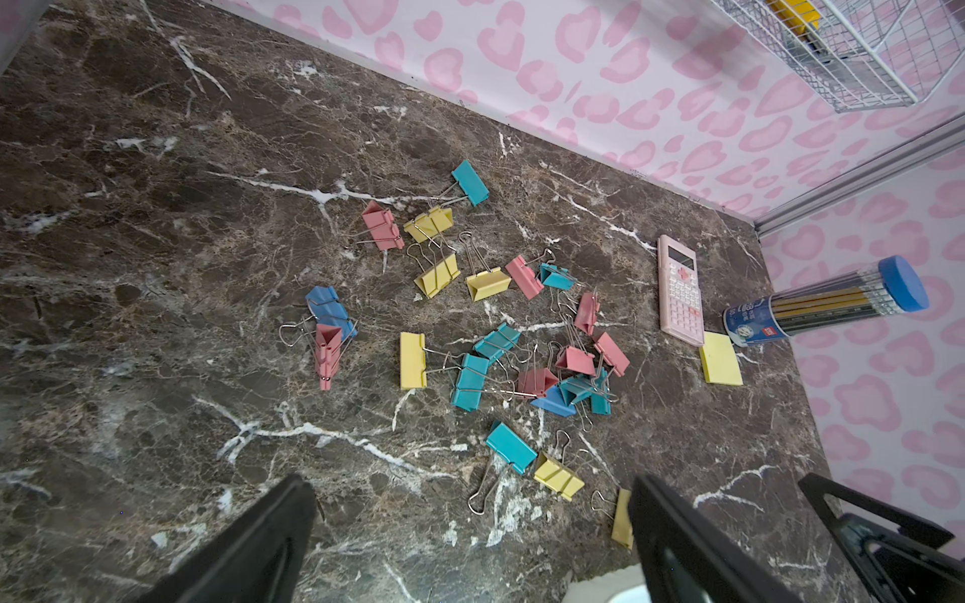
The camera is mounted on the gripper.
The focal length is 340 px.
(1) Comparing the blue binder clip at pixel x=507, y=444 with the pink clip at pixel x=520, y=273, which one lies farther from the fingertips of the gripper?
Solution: The pink clip
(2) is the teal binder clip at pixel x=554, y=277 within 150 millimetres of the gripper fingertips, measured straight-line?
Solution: Nope
